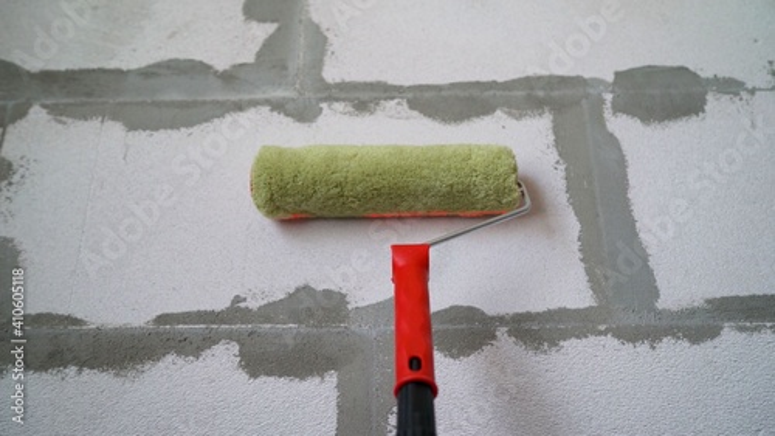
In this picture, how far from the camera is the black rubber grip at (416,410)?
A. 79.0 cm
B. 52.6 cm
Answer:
B.
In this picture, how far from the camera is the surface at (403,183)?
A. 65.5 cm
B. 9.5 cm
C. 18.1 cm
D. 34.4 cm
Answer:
A.
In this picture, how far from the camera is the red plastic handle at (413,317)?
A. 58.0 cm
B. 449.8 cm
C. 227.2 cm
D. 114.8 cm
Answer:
A.
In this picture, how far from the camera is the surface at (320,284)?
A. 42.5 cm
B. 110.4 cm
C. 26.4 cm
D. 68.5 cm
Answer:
D.
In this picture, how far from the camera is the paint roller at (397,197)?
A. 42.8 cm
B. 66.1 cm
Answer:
B.
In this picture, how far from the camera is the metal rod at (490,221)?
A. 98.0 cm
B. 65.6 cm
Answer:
B.
